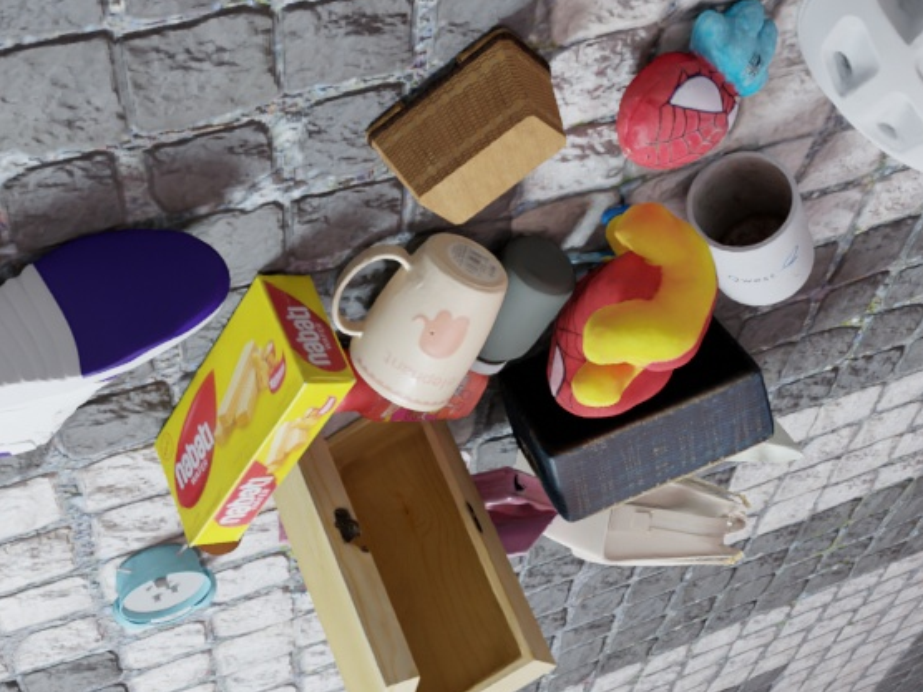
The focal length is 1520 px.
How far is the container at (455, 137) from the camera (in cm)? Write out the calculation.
Edges: (398, 180), (547, 64)
True span ≈ 11.5 cm
Span in pixels = √((547 - 398)² + (180 - 64)²) = 189 px
Depth = focal length × true span / span in pixels = 1520 × 11.5 / 189 = 92.5 cm
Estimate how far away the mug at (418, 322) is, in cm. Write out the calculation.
Edges: (432, 234), (431, 414)
True span ≈ 12.4 cm
Span in pixels = √((432 - 431)² + (414 - 234)²) = 180 px
Depth = focal length × true span / span in pixels = 1520 × 12.4 / 180 = 104.7 cm
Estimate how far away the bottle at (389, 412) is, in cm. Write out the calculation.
Edges: (341, 403), (484, 394)
True span ≈ 10.7 cm
Span in pixels = √((484 - 341)² + (403 - 394)²) = 143 px
Depth = focal length × true span / span in pixels = 1520 × 10.7 / 143 = 113.7 cm
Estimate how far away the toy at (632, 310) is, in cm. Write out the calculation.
Edges: (684, 219), (580, 417)
True span ≈ 16.2 cm
Span in pixels = √((684 - 580)² + (417 - 219)²) = 224 px
Depth = focal length × true span / span in pixels = 1520 × 16.2 / 224 = 109.9 cm
